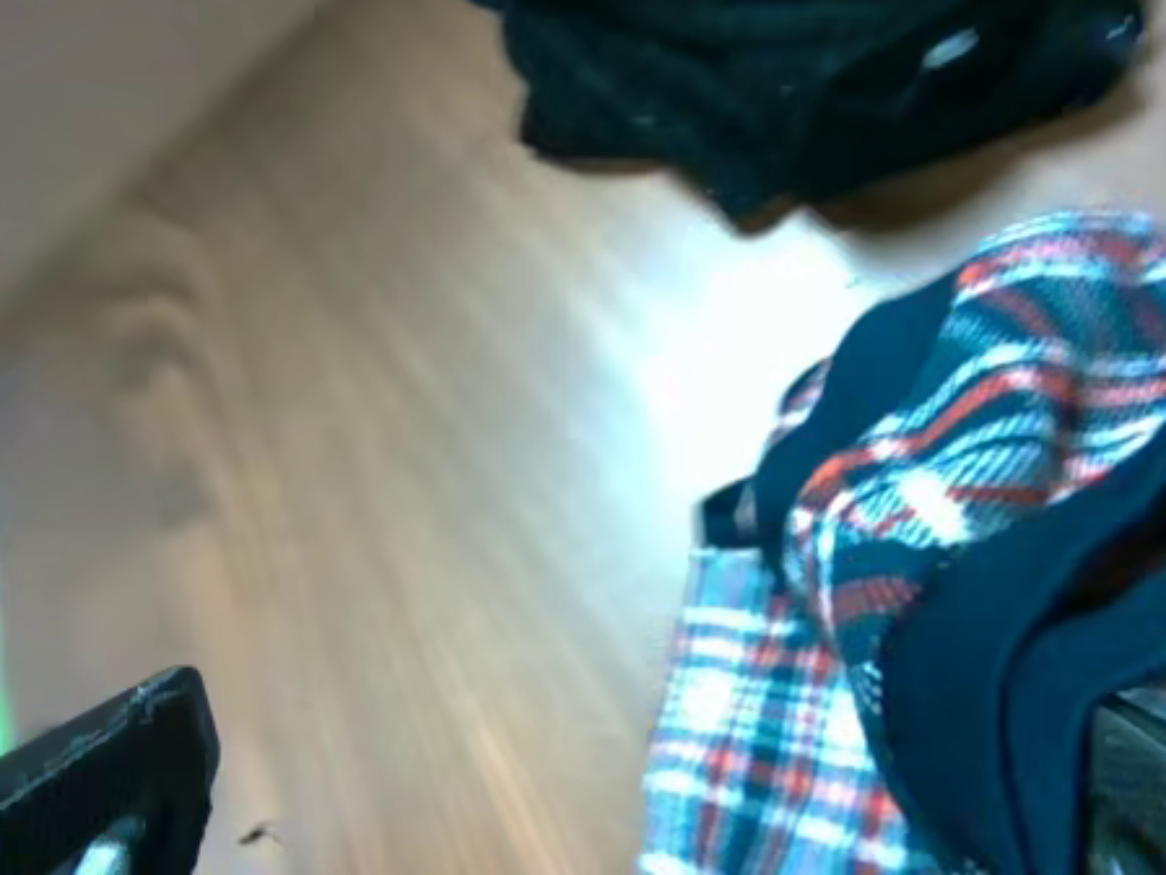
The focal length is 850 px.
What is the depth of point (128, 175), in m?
0.665
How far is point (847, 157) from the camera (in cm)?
36.1
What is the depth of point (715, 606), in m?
0.328
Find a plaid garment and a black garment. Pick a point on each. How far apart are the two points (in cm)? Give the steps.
Plaid garment: pixel (746, 806), depth ≈ 28.7 cm
Black garment: pixel (798, 66), depth ≈ 34.1 cm
Offset across the image ≈ 27.6 cm
Depth offset = 34.1 - 28.7 = 5.4 cm
Total distance = √(offset across the image² + depth offset²) = √(27.6² + 5.4²) = 28.1 cm
